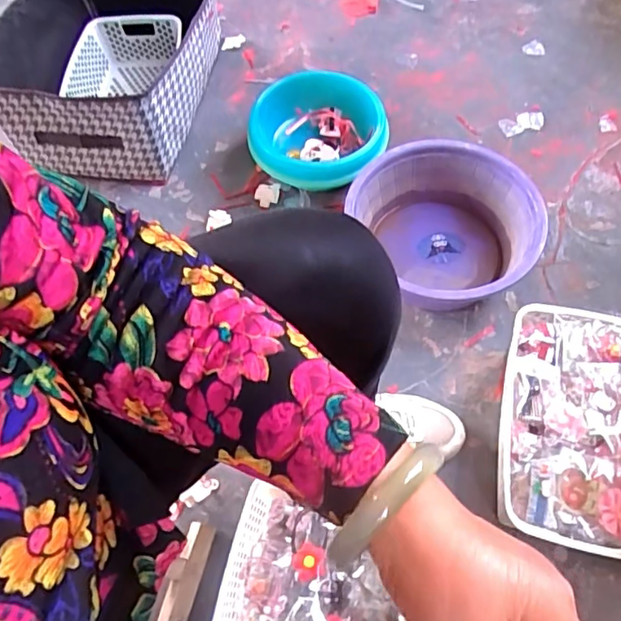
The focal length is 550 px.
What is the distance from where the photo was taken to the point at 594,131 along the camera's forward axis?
1.010 meters

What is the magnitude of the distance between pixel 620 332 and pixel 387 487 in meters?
0.606

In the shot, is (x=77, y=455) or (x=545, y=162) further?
(x=545, y=162)

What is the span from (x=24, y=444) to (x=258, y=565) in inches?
19.40

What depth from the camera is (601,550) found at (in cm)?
61.0

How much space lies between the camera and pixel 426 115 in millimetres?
1070

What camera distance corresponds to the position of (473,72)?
1.140 m

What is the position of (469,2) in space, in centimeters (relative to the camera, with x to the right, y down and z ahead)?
(36.0, -70.0, 122.1)

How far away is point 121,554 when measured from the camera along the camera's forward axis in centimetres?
36.1

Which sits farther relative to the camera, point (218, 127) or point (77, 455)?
point (218, 127)

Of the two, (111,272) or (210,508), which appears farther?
(210,508)

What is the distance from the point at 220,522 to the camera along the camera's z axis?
741 millimetres

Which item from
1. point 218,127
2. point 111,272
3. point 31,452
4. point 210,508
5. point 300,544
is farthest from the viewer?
point 218,127

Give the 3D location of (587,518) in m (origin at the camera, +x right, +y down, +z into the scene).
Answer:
(0.314, 0.235, 0.628)

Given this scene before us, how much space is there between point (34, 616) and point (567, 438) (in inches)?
23.68

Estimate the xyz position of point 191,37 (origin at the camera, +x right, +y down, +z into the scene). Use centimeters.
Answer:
(-22.0, -50.7, 101.1)

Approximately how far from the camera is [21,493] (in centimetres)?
22.8

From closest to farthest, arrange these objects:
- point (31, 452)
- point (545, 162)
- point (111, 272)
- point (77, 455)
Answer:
1. point (31, 452)
2. point (77, 455)
3. point (111, 272)
4. point (545, 162)

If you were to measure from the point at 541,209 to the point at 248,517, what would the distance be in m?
0.593

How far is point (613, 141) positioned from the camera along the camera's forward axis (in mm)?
993

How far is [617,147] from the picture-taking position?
986 millimetres

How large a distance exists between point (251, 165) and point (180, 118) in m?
0.163

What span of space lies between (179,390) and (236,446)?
4.2 cm
